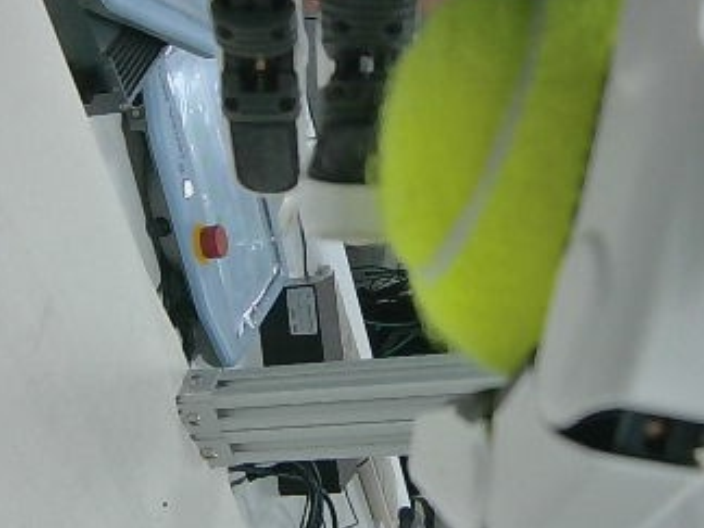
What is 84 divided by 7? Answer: 84 divided by 7 is 12.
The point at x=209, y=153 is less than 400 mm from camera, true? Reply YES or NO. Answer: NO
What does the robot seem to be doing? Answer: It seems to be grasping or holding a tennis ball.
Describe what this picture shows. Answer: A close-up view from a robot's hand shows a fuzzy yellow-green ball by dark fingers, with a metal beam, cables and a light blue panel with a red button behind.
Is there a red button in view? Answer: Yes, there is.
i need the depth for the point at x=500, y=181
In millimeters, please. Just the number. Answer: 102
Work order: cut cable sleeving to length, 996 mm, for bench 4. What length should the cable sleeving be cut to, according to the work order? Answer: The cable sleeving should be cut to 996 mm.
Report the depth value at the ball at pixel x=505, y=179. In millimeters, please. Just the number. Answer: 102
